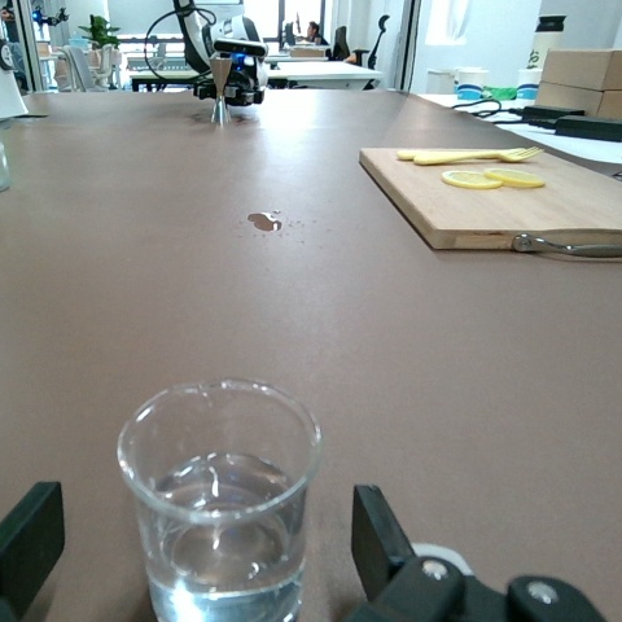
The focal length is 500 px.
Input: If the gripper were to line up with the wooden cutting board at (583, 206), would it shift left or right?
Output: Right
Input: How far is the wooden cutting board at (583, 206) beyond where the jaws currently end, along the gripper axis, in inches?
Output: Roughly 11.0in
